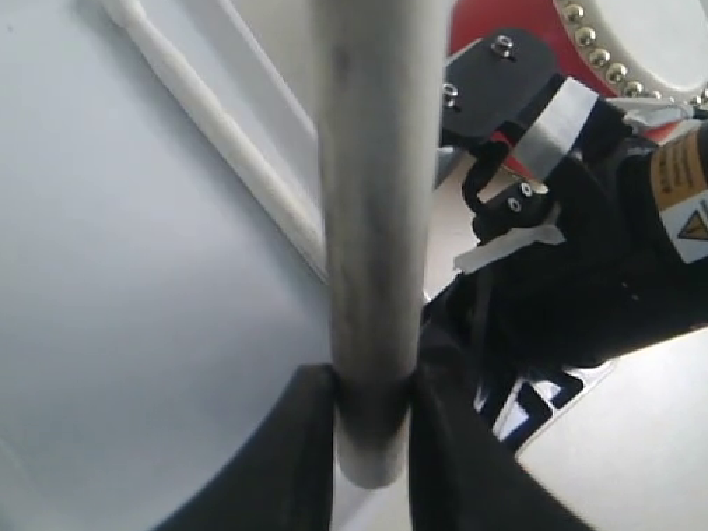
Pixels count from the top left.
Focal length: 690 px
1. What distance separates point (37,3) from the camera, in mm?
286 mm
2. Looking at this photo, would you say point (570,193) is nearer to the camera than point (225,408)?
yes
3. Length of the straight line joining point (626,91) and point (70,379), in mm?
266 mm
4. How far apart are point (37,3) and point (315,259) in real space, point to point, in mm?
158 mm
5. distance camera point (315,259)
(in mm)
320 mm
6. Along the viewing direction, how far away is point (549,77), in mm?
216 mm
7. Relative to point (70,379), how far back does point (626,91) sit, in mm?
62 mm
